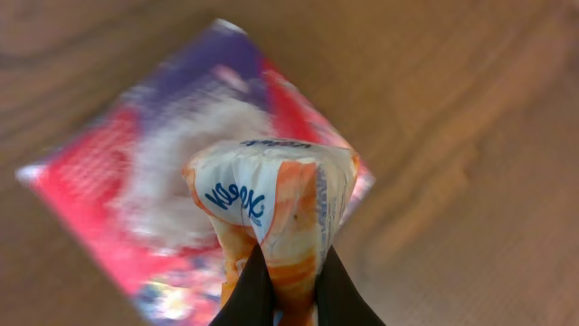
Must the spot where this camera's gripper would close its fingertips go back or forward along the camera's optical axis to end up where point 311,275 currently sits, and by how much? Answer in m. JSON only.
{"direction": "back", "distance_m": 0.018}

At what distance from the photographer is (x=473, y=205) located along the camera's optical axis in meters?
0.206

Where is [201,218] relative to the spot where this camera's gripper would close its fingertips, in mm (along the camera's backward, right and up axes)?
(-38, -39, 9)

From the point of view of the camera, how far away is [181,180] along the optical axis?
0.133m

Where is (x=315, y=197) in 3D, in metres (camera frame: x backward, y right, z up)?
(-0.074, 0.007, -0.009)

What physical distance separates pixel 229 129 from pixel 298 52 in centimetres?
10.1

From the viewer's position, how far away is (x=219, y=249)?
134 millimetres

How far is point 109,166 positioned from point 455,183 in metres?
0.214

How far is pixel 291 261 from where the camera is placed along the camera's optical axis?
75 mm

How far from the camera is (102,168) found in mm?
132

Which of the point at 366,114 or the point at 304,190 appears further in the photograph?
the point at 366,114

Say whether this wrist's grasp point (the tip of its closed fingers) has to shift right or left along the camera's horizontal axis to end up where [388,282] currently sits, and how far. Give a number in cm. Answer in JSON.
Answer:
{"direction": "right", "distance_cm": 6.8}

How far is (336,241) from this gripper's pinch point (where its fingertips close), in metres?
0.107

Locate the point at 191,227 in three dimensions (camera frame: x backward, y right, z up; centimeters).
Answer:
(-13.3, -4.3, -3.0)

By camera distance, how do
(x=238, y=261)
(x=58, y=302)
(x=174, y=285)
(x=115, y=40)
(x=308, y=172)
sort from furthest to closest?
(x=115, y=40) → (x=58, y=302) → (x=174, y=285) → (x=238, y=261) → (x=308, y=172)

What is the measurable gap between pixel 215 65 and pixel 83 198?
0.087 meters

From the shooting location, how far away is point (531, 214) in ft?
0.684

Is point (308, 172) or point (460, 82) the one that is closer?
point (308, 172)

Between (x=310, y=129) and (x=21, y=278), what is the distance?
0.641 feet

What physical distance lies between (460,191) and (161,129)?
0.197 metres

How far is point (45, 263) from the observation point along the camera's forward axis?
7.03 inches

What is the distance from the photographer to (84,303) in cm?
17.7

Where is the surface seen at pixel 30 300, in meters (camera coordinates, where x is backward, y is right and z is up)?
(-0.175, -0.154, -0.083)

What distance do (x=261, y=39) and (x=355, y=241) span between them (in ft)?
0.508

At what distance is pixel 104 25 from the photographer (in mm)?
201

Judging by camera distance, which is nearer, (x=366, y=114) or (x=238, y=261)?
(x=238, y=261)

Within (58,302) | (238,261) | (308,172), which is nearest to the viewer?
(308,172)
